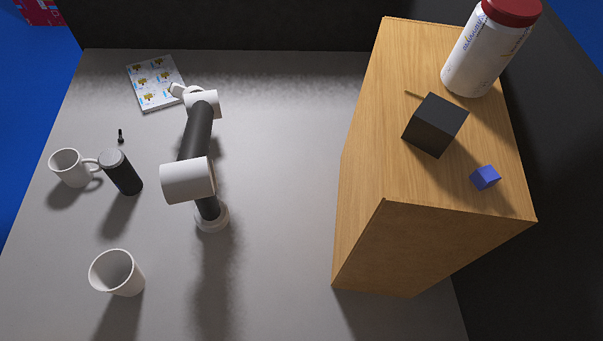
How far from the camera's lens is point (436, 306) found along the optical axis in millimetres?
734

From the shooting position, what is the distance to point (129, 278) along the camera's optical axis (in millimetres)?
620

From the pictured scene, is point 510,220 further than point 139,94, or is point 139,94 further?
point 139,94

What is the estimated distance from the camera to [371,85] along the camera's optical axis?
0.580m

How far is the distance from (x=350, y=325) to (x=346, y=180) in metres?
0.301

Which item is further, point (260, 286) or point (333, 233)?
point (333, 233)

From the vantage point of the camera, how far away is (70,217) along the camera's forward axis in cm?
78.3

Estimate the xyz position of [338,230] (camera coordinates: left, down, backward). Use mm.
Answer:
(-81, 133, -749)

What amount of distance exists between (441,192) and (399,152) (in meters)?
0.069

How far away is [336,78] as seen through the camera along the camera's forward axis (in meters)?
1.087

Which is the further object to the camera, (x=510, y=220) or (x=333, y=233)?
(x=333, y=233)

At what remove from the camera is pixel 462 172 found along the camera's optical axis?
41.2 cm

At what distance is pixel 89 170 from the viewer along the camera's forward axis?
2.705ft

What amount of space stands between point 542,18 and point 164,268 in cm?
82.1

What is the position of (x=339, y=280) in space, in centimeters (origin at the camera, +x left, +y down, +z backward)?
(-7.7, 22.5, -69.0)

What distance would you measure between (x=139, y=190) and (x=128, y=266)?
0.191 meters

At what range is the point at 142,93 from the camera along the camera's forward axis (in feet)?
3.203
